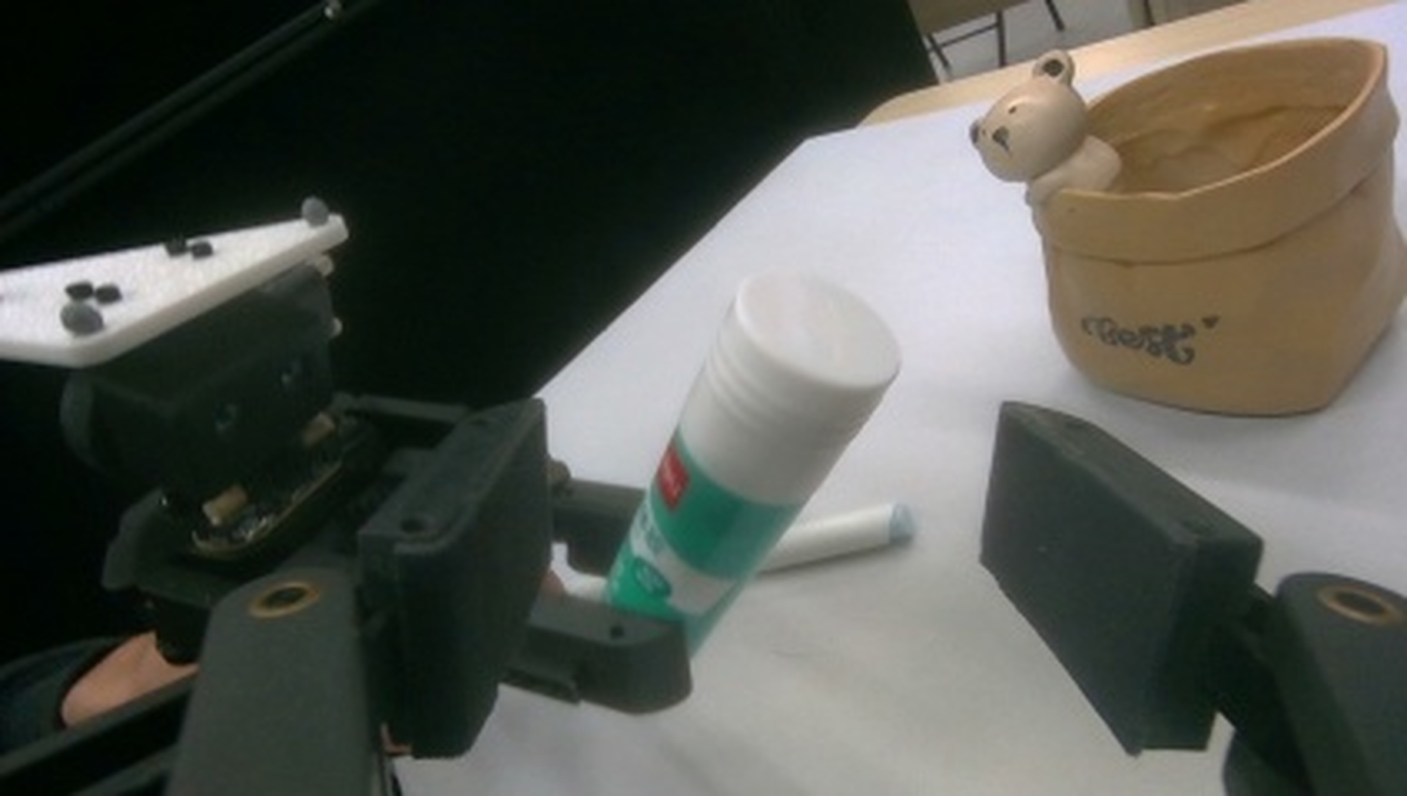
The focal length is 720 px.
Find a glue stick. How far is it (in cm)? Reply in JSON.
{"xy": [798, 373], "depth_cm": 9.5}
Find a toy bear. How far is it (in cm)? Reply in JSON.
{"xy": [1033, 140], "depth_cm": 18.6}
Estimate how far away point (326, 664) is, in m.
0.052
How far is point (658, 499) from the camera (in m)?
0.123
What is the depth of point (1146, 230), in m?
0.175
